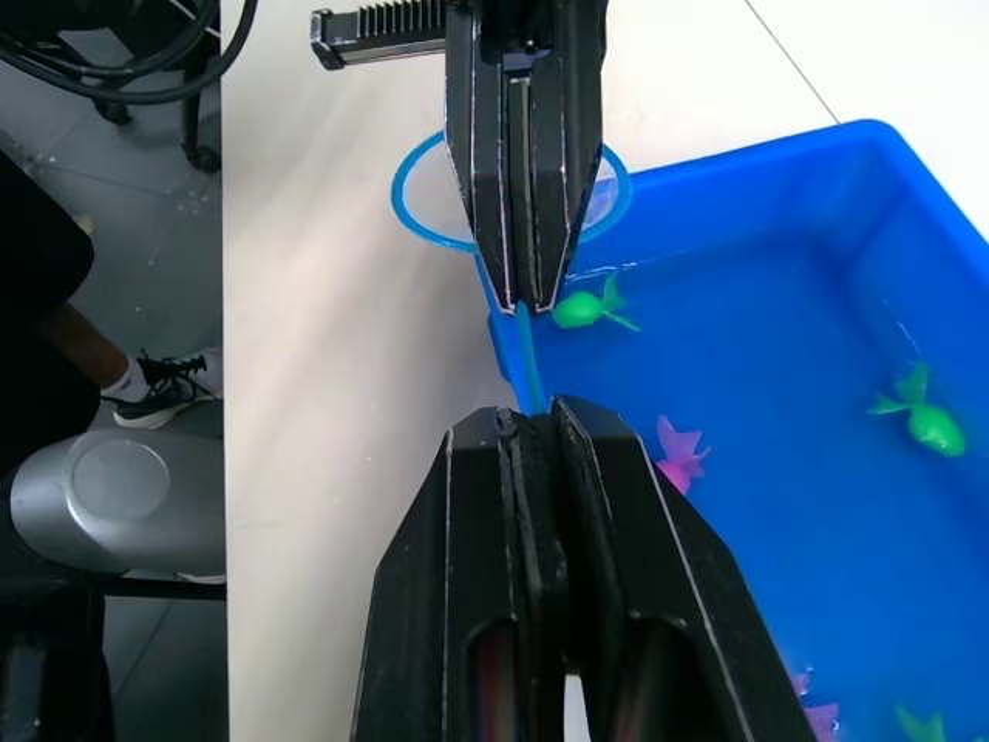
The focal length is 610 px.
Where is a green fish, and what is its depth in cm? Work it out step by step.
Location: (932, 425)
Edge pixels: (895, 386), (954, 455)
Size in the image = sqrt((954 - 895)^2 + (455 - 386)^2) = 91 px
Actual size: about 3.7 cm
Depth = focal length * actual size / size in the image = 610 * 3.7 / 91 = 24.8 cm
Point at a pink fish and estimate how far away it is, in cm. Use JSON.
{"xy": [682, 464], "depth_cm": 26.3}
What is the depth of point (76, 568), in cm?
36.4
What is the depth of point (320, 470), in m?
0.298
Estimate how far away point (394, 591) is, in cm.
6.1
